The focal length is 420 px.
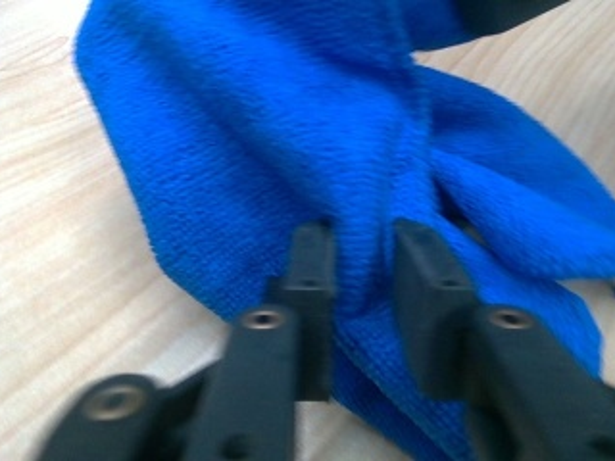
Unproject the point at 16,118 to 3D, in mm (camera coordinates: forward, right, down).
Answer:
(186, -129, -50)

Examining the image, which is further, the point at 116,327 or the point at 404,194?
the point at 116,327

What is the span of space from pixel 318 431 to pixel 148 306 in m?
0.07

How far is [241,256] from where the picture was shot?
0.10 metres

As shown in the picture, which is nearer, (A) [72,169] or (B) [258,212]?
(B) [258,212]

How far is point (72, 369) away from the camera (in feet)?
0.41

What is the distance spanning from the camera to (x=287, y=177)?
99 mm

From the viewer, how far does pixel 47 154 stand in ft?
0.57

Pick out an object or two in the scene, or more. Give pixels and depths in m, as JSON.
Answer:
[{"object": "cloth", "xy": [295, 123], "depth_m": 0.095}]

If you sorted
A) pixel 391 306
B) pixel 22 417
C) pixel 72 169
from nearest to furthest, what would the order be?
pixel 391 306
pixel 22 417
pixel 72 169

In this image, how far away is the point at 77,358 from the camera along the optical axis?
0.13m

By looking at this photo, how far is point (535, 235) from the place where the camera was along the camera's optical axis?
0.10 meters

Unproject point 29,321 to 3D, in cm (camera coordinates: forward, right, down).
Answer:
(13.4, -8.8, 2.9)

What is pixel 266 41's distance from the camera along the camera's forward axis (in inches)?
3.97

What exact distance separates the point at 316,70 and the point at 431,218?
48 millimetres

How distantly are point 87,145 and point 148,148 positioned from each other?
0.09m

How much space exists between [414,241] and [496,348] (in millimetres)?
32

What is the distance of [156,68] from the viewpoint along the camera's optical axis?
0.347 ft
